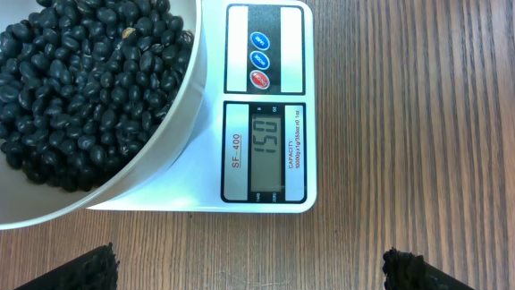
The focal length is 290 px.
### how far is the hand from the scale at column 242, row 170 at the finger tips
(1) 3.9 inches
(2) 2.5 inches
1

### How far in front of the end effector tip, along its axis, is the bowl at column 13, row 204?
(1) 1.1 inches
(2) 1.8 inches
2

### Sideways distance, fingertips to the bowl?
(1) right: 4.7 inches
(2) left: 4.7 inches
2

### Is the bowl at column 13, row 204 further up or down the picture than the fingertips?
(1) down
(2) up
2

